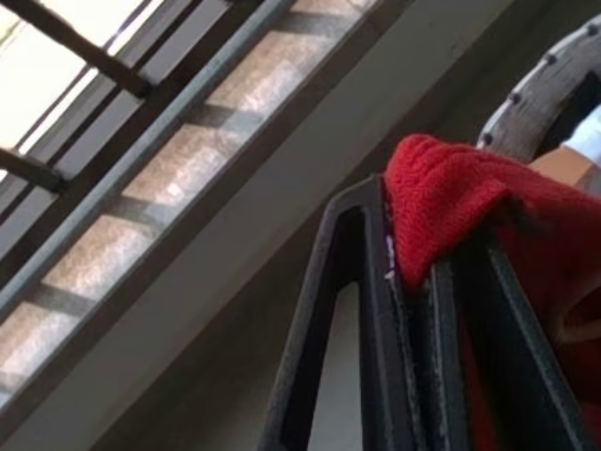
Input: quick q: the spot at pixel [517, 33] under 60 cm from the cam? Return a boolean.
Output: False
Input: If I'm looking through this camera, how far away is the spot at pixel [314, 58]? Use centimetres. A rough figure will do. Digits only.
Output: 91
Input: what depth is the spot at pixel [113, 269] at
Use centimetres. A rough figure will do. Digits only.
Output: 94
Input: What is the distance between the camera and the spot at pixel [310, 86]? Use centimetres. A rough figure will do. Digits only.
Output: 92
